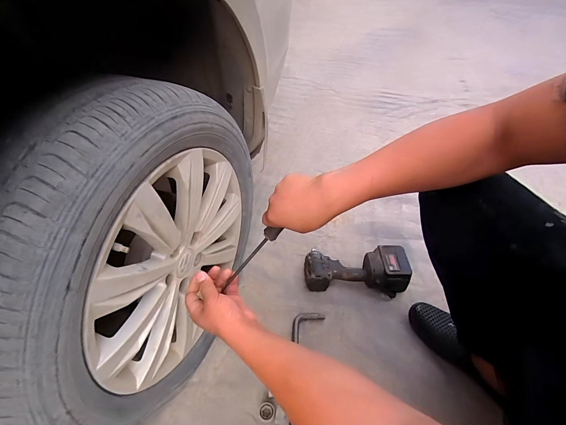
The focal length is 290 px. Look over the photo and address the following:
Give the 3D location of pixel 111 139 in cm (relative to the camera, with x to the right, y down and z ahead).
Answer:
(-19.1, -8.2, 32.6)

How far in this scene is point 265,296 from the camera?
0.764 m

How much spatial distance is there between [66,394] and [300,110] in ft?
5.208

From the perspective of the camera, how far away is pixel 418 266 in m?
0.869

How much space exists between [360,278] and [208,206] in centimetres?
44.5

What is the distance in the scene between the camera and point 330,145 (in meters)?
1.359

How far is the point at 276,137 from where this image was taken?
143.7 centimetres

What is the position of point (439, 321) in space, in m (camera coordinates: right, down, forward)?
(0.369, 0.257, 0.690)

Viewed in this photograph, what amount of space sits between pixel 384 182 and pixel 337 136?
108.5cm

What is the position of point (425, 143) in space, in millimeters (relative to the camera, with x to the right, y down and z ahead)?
(186, -89, 380)

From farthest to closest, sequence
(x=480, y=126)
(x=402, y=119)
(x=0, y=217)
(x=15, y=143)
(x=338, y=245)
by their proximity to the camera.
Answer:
(x=402, y=119)
(x=338, y=245)
(x=480, y=126)
(x=15, y=143)
(x=0, y=217)

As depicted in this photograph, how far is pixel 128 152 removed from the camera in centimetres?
33.7

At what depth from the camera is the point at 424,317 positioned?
0.706 m

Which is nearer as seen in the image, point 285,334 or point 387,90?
point 285,334

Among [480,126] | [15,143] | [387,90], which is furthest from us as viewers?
[387,90]

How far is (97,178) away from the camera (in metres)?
0.312

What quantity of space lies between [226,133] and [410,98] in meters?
1.579

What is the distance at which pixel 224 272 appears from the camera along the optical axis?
1.738ft

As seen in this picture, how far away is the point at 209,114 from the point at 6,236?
312 millimetres

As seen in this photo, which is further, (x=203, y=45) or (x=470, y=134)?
(x=203, y=45)

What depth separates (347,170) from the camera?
0.411 m

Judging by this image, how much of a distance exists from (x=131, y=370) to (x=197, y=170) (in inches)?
13.81

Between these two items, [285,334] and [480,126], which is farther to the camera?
[285,334]
